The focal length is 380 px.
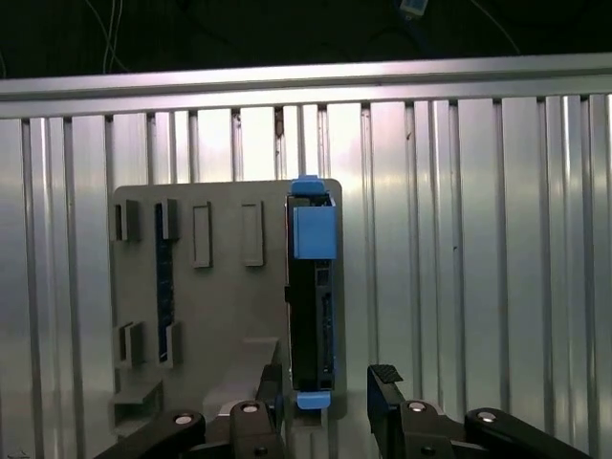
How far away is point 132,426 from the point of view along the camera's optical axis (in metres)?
0.316

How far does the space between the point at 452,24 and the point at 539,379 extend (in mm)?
1161

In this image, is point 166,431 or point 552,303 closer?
point 166,431

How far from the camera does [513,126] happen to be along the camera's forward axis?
0.344m

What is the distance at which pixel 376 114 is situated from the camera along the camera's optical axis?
34.7 cm

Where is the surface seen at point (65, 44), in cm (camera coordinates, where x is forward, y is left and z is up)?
(121.1, 76.9, 61.1)

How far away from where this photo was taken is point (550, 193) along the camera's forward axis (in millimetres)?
343

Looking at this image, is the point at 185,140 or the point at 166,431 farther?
the point at 185,140

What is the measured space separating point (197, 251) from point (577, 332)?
0.352 meters

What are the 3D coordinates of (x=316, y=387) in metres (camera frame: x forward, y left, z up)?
(0.192, -0.006, -0.078)

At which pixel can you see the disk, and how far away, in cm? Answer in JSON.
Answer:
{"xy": [311, 296], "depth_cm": 19.3}

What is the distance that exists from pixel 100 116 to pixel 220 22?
1010mm

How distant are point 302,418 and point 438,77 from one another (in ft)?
1.057

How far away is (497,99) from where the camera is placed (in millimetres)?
345

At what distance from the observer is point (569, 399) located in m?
0.345

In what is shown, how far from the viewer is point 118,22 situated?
120.3cm

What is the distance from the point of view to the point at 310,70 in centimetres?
34.6
